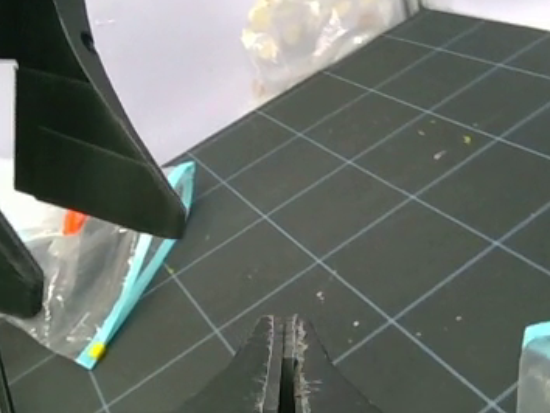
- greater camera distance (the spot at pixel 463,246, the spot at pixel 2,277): spot at pixel 463,246
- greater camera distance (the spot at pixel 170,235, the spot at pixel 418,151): spot at pixel 418,151
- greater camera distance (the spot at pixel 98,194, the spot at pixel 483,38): spot at pixel 483,38
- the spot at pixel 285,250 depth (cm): 56.3
